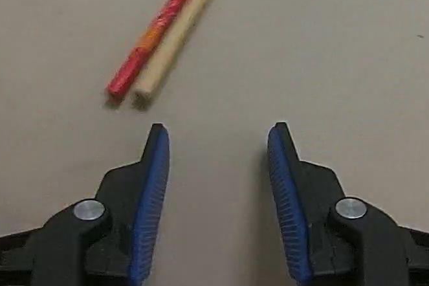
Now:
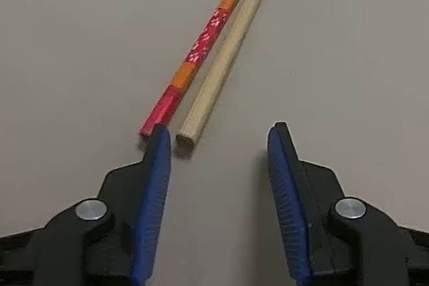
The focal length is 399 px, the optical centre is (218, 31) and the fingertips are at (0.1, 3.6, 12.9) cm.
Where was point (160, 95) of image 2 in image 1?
[128, 55]
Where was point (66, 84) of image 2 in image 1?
[48, 53]
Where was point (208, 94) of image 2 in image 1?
[172, 55]
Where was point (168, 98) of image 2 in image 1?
[135, 58]
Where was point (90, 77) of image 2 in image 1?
[69, 45]
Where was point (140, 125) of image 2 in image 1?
[108, 82]
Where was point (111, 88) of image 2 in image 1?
[86, 52]
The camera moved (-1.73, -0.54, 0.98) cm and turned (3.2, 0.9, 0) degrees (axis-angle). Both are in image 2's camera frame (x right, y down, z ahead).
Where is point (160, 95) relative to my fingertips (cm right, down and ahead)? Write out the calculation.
In image 1: (128, 55)
Lens distortion: small
Corrected for the turn = (128, 55) rotated by (-3.2, -0.9, 0) degrees = (121, 78)
Parallax in x = 121 - 160 = -39 px
Pixels from centre = 121 - 218 = -97 px
Depth = (focal length * move right - pixels from centre * move ahead) / parallax = (399 * (-1.73) - (-97) * 0.98) / (-39) = (-690.27 - (-95.06)) / (-39) = -595.21 / (-39) = 15.3 cm
Right of the camera = (x - centre x) * depth / focal length = (160 - 218) * 15.3 / 399 = -2.2 cm
Down from the camera = (y - centre y) * depth / focal length = (95 - 31) * 15.3 / 399 = 2.5 cm
Offset = (right, down, depth) - fingertips = (-2.2, 2.5, 15.3) - (0.1, 3.6, 12.9) = (-2.3, -1.1, 2.4) cm
Between the fingers? no
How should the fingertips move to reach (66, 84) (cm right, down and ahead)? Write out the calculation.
In image 1: (48, 53)
Lens distortion: too large to triangulate
Estimated depth ≈ 15.0 cm
Right of the camera ≈ -6.1 cm
Down from the camera ≈ 2.1 cm
Offset = (right, down, depth) - fingertips = (-6.1, 2.1, 15.0) - (0.1, 3.6, 12.9) = (-6.2, -1.5, 2.1) cm
Between the fingers? no
